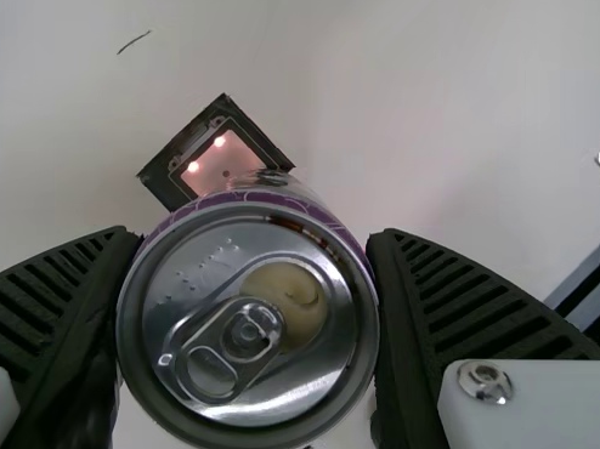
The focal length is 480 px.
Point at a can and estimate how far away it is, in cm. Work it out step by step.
Location: (248, 328)
Endpoints: (144, 409), (352, 236)
Size in pixels = √((352 - 144)² + (409 - 236)²) = 271 px
Physical size ≈ 5.8 cm
Depth = focal length · physical size / size in pixels = 480 · 5.8 / 271 = 10.3 cm
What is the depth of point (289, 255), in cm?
10.3
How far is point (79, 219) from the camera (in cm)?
27.3
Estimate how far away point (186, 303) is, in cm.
10.2
